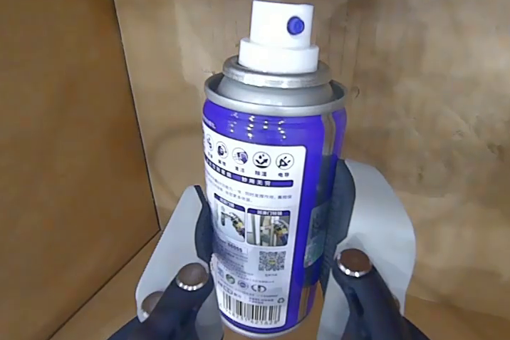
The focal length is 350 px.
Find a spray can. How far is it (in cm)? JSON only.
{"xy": [273, 114], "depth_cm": 8.9}
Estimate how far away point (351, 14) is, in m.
0.149
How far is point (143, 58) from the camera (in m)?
0.197
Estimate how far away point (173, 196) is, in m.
0.244
